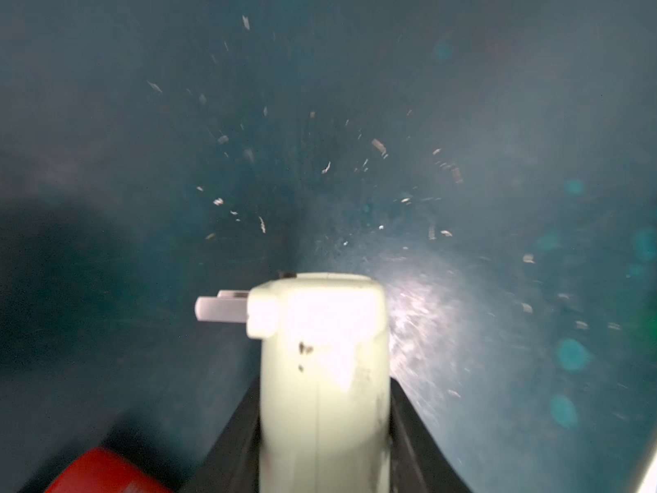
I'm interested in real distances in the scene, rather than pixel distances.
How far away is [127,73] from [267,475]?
171 millimetres

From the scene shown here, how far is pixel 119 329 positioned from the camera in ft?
0.435

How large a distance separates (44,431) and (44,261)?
7.5 cm

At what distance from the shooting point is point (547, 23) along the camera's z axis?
154 millimetres

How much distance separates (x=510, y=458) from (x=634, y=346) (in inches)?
3.61

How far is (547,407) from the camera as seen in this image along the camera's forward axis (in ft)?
0.508

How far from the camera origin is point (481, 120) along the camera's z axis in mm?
151

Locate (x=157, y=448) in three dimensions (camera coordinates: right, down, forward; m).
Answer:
(-0.083, 0.091, 0.135)

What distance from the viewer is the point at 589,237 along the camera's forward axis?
0.157 metres

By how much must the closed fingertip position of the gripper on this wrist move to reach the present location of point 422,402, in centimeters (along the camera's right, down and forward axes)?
(5.1, 2.8, 5.1)

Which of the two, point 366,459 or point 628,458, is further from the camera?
point 628,458

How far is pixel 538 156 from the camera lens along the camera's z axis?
0.154 meters

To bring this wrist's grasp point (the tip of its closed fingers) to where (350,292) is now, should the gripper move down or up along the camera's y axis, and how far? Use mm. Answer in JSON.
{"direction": "up", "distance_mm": 37}

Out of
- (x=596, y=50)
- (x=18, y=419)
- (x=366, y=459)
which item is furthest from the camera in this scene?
(x=596, y=50)

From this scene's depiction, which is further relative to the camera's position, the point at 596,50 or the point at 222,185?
the point at 596,50

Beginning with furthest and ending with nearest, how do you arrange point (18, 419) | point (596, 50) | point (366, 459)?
point (596, 50) → point (18, 419) → point (366, 459)

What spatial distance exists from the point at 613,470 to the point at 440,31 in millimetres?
244

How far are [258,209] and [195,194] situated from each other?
31 millimetres

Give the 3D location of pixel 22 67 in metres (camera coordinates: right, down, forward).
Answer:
(-0.148, -0.081, 0.128)

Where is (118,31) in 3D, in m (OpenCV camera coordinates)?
(-0.105, -0.100, 0.132)

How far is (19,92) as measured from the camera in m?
0.127

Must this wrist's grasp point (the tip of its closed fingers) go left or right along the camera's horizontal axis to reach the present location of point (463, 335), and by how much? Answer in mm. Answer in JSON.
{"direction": "right", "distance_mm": 73}

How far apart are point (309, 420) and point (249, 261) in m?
0.085

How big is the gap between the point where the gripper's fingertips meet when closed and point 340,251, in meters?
0.065

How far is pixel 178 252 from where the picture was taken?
13.5 cm

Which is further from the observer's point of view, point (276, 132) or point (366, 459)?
point (276, 132)

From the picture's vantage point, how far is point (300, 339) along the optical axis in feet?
0.224
